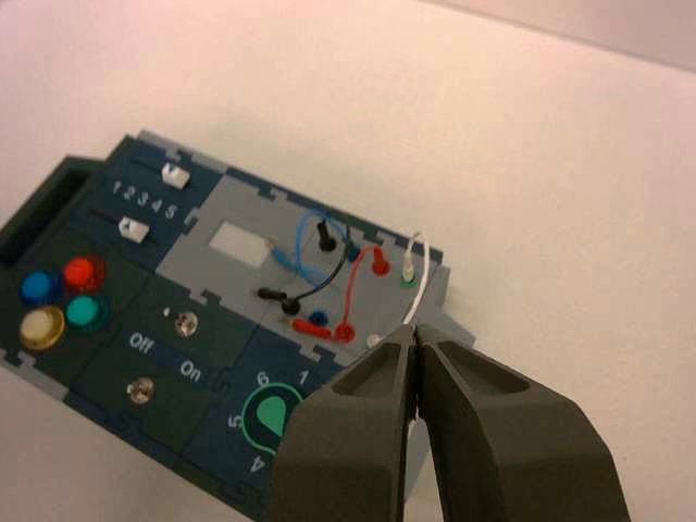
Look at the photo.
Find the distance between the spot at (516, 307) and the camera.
about 40.5 centimetres

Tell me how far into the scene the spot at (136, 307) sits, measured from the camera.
about 36.2 centimetres

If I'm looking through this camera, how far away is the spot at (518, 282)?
about 41.4 centimetres

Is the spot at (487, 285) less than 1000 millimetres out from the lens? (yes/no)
yes

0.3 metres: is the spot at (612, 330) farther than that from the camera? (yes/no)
yes

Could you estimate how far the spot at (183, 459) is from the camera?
about 31.2 centimetres

